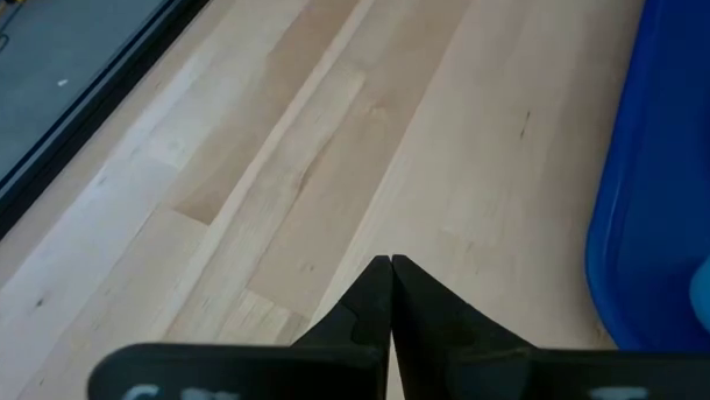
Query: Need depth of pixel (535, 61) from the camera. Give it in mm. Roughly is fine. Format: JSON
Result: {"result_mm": 285}
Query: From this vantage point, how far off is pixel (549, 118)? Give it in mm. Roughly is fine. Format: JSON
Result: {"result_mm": 260}
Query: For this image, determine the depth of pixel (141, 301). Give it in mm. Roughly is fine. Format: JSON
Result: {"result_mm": 230}
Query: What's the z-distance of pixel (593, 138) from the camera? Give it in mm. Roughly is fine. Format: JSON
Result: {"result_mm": 249}
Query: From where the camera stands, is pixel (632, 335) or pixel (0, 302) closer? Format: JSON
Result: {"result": "pixel (632, 335)"}
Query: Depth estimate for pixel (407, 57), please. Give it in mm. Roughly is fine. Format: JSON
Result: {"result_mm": 302}
